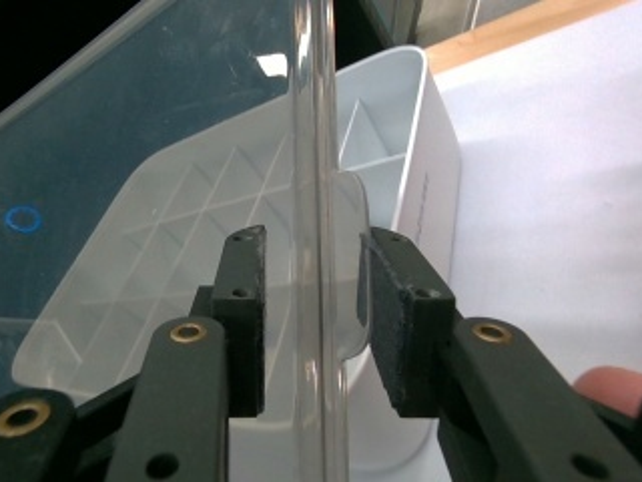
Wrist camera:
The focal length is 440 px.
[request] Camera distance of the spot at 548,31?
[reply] 0.355 meters
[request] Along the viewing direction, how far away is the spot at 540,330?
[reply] 0.208 meters
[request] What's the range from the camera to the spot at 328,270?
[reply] 0.092 meters
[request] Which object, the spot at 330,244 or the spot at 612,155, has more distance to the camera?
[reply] The spot at 612,155
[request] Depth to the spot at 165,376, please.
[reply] 0.059 meters
